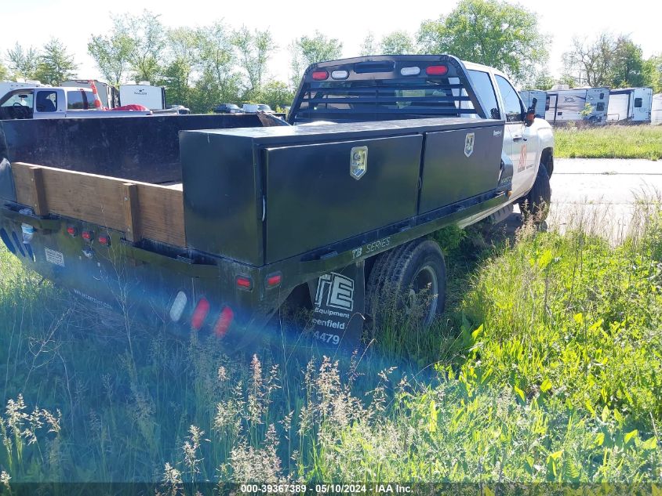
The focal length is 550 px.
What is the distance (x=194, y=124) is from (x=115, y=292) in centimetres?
253

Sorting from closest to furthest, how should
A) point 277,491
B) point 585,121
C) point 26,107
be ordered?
point 277,491 < point 26,107 < point 585,121

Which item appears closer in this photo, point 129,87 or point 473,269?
point 473,269

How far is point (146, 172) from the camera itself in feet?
16.8

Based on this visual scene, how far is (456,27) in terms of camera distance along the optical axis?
6251 centimetres

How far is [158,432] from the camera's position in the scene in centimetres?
289

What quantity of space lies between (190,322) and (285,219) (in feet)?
2.79

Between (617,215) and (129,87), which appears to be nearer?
(617,215)

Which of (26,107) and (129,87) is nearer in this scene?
(26,107)

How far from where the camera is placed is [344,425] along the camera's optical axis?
2.54 m

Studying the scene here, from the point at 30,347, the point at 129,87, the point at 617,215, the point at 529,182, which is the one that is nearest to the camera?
the point at 30,347

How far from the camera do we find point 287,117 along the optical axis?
6546 millimetres

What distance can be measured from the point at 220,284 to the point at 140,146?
2820 millimetres

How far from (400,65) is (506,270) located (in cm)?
236

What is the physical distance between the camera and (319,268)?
2914 mm

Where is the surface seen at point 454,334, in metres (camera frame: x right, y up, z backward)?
(1.00, -0.70, -4.43)

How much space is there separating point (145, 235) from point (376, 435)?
1.65 meters

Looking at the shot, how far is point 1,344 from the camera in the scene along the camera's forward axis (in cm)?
385

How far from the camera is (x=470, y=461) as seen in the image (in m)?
2.54

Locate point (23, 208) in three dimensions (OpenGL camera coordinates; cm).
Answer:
(-209, 27, -374)

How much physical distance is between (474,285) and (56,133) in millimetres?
3813

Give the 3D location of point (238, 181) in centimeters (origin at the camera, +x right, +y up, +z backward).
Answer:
(-43, 31, -253)

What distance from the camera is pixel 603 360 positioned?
3.72 metres
